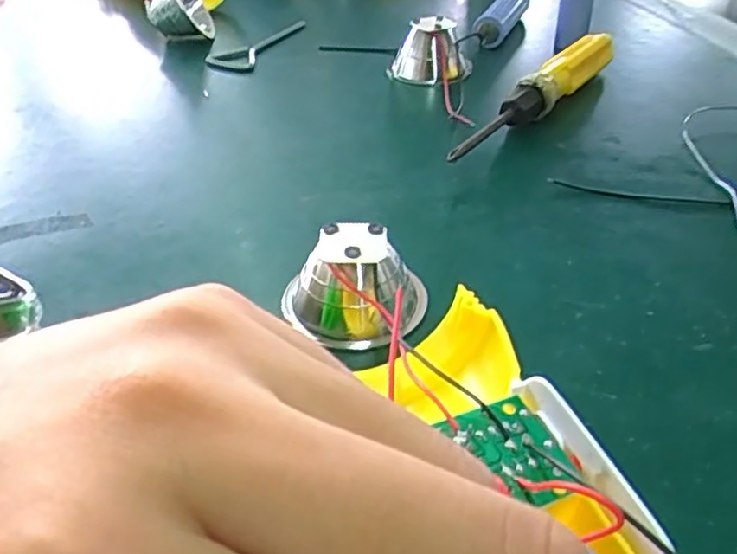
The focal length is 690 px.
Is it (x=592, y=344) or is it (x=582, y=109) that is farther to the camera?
(x=582, y=109)

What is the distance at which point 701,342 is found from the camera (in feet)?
0.657

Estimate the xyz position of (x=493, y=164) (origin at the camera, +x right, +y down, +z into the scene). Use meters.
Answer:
(0.052, -0.046, 0.285)

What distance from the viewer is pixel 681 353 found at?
0.642 ft

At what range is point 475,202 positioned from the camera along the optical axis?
0.263m

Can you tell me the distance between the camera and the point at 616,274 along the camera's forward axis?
0.226 metres

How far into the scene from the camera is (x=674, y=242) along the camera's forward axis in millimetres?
239

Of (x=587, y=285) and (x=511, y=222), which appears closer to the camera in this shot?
(x=587, y=285)

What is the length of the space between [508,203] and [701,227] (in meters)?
0.069

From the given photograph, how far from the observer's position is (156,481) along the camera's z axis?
0.067 meters

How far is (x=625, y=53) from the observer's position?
1.253ft

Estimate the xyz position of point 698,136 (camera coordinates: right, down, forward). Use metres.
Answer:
(0.146, -0.062, 0.307)

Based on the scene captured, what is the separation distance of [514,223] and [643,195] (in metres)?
0.056

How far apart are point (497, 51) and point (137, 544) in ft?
1.234

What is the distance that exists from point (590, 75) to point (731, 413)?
0.217 meters

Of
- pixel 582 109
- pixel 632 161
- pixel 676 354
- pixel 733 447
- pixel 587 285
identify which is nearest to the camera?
pixel 733 447

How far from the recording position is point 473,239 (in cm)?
24.8

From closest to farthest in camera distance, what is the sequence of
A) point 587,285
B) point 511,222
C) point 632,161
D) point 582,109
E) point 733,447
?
point 733,447
point 587,285
point 511,222
point 632,161
point 582,109

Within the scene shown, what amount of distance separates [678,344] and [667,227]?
0.209 ft

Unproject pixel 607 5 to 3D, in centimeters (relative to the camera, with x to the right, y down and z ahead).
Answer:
(16.4, -18.6, 47.4)

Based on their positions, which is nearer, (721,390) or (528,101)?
(721,390)

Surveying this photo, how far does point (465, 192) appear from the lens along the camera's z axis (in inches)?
10.53

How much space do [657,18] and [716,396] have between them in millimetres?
334
